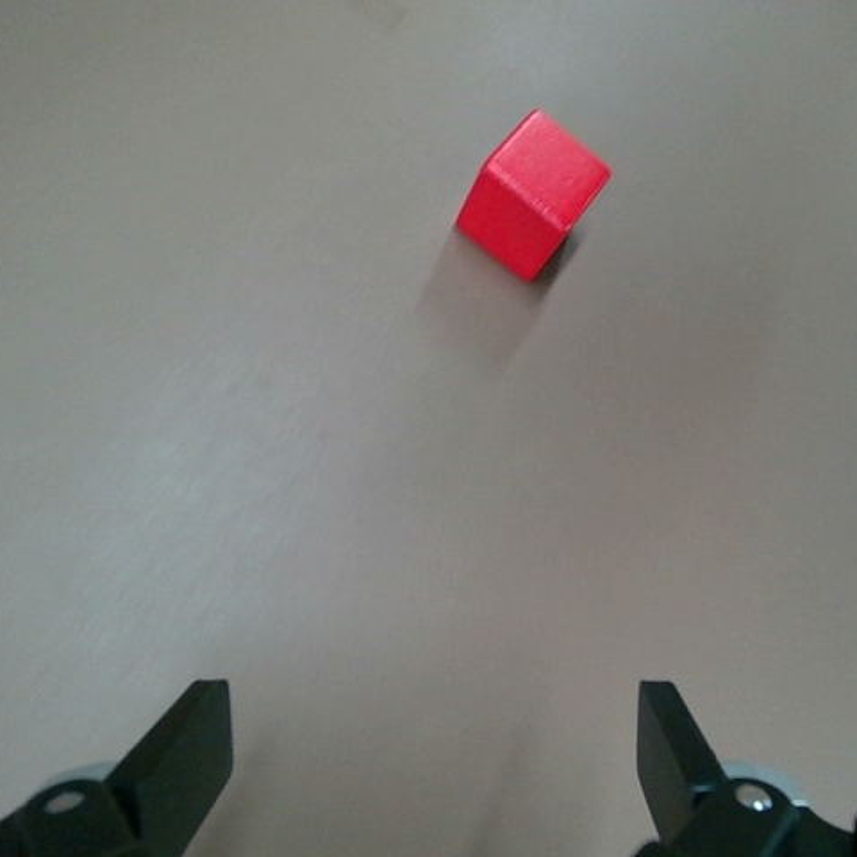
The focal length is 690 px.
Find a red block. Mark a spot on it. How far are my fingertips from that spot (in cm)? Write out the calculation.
Where the fingertips would meet: pixel (435, 697), depth ≈ 16.4 cm
Red block: pixel (538, 183), depth ≈ 31.6 cm
Ahead = object depth - fingertip depth = 31.6 - 16.4 = 15.2 cm
Right of the fingertips ≈ 3.8 cm
Down from the fingertips ≈ -17.8 cm
Total distance = √(ahead² + right² + down²) = √(15.2² + 3.8² + (-17.8)²) = 23.7 cm
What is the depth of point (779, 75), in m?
0.477
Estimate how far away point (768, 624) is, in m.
0.338
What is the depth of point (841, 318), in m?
0.421
